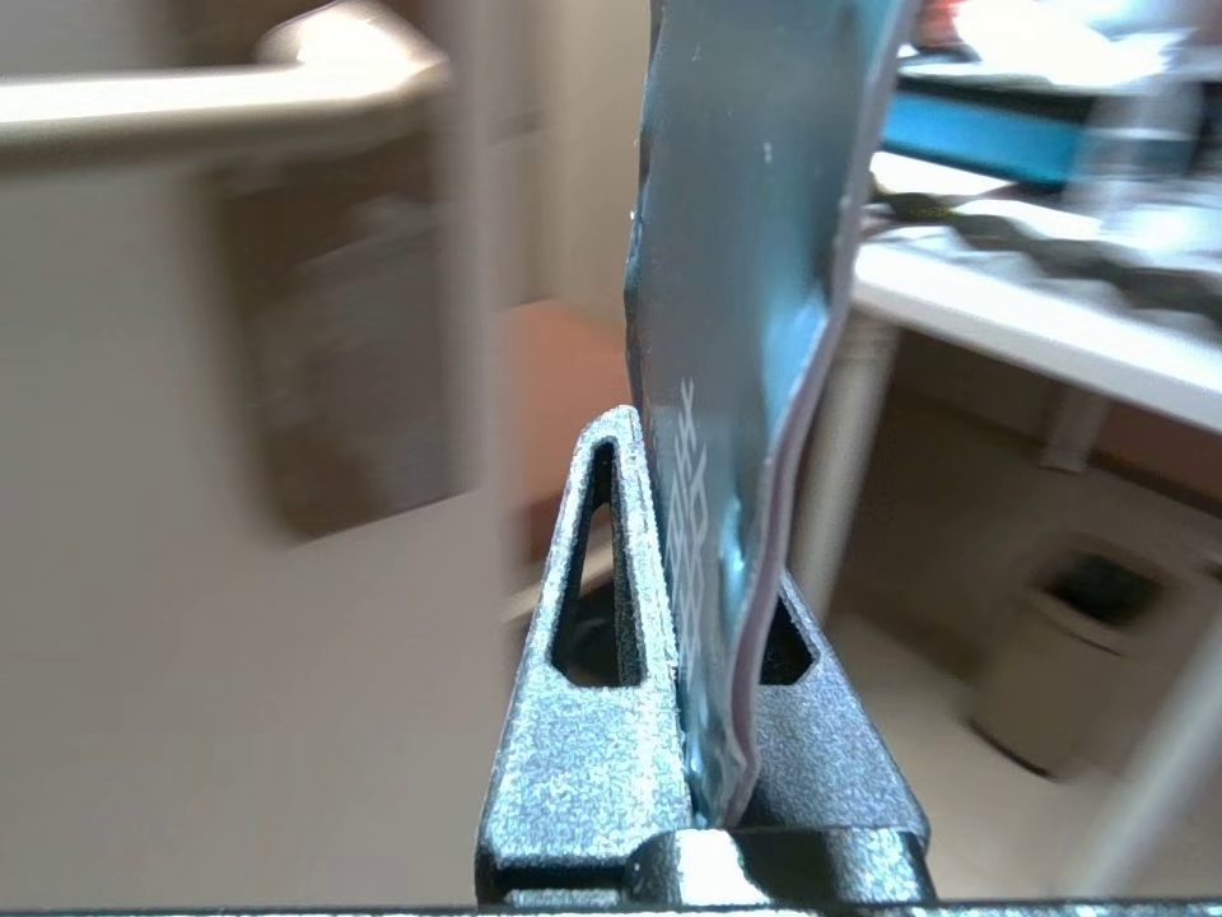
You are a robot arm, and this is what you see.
After exchanging the two side halves of this picture, would the left half contain the handle? No.
Which half of the photo could be discarded by mistake without losing the handle, left or right? Right.
